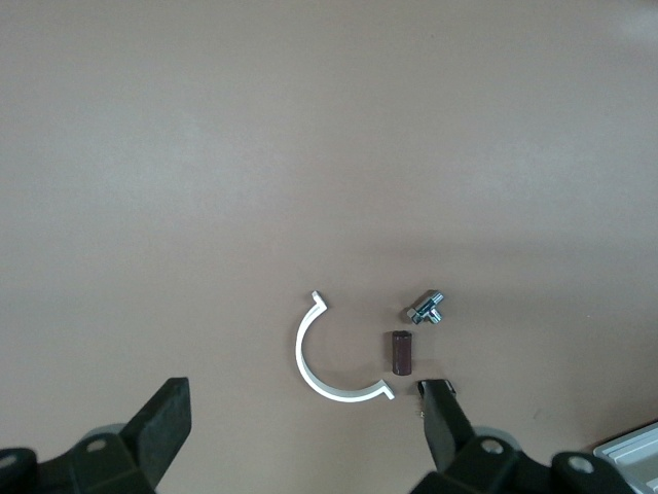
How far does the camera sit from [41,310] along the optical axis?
1.905ft

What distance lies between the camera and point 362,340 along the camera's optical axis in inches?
24.02

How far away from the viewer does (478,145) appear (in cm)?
58.4

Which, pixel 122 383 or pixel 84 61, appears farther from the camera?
pixel 122 383

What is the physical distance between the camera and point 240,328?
0.599 meters

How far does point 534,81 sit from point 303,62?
1.102 ft

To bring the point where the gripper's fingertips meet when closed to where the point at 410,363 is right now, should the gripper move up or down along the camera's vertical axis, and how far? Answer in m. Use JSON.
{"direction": "down", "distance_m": 0.108}

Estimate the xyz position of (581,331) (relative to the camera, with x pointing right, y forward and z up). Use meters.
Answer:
(0.395, 0.627, -0.128)

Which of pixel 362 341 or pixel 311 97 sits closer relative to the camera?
pixel 311 97

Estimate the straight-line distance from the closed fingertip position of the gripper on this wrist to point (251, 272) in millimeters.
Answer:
440

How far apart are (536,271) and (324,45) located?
459 millimetres

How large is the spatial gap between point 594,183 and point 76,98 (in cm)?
76.3

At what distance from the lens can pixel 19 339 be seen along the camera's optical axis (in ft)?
1.915

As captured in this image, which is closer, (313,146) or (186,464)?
(313,146)

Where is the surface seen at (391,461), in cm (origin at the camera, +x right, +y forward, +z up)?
(9.5, 63.6, -33.7)

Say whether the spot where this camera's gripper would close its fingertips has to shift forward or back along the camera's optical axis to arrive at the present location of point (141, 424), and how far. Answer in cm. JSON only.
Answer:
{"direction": "back", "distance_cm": 4.6}

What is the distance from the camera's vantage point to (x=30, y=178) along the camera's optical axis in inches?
21.97

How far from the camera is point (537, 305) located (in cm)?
61.8

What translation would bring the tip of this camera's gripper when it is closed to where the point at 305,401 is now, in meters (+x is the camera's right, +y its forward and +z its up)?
(-0.031, 0.453, -0.171)

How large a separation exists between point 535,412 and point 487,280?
9.25 inches

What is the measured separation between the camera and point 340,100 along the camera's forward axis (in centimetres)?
56.7

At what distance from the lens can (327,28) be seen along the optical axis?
21.81 inches

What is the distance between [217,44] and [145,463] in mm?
565

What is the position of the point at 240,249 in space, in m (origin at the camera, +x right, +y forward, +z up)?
(-0.135, 0.585, 0.003)

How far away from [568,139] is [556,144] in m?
0.019
